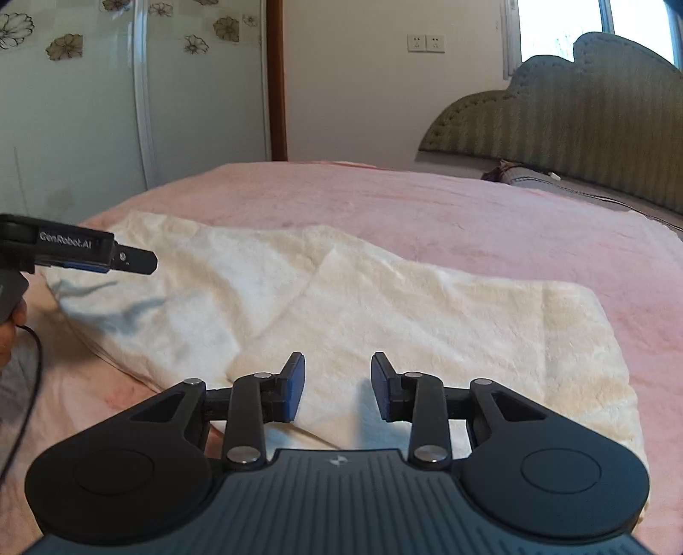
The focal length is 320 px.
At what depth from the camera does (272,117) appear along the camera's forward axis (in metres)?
1.46

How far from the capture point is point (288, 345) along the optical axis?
0.17 metres

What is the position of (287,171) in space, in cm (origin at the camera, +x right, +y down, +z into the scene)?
(-12.4, -25.9, 67.2)

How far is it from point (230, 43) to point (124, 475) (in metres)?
1.58

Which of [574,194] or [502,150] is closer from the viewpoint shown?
[574,194]

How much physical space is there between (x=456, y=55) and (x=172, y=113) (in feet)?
3.88

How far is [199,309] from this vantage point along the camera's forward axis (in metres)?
0.22

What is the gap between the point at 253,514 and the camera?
3.8 cm

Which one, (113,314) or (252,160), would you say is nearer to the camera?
(113,314)

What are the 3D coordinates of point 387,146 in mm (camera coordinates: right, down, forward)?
(208, -661, 1381)

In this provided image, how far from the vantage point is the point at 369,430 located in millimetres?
130

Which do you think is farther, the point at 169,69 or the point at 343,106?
the point at 343,106

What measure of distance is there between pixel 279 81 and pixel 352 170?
1112mm

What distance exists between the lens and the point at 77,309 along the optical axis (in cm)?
21.6

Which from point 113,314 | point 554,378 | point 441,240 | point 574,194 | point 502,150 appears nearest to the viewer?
point 554,378

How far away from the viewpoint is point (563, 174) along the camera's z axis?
1.08 meters

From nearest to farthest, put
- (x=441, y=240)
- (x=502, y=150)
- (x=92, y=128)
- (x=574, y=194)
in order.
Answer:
1. (x=441, y=240)
2. (x=92, y=128)
3. (x=574, y=194)
4. (x=502, y=150)

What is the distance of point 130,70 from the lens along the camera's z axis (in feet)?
2.25

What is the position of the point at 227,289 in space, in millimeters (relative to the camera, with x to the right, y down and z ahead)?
(-91, 2, 241)

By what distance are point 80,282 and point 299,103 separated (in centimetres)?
149.7

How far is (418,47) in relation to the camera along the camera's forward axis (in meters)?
1.09

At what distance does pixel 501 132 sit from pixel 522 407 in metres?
1.40

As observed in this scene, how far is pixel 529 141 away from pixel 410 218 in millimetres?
1091
